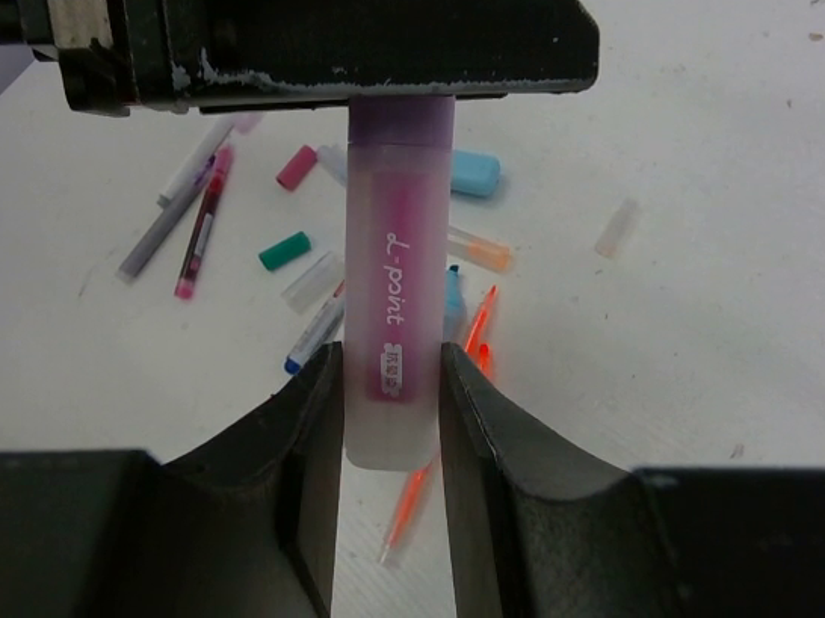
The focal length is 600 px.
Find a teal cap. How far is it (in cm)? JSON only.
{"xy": [283, 251], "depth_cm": 36.2}
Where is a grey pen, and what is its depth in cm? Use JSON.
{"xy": [165, 218], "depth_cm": 40.2}
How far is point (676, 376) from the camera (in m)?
0.27
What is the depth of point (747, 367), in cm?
26.5
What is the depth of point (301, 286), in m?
0.35
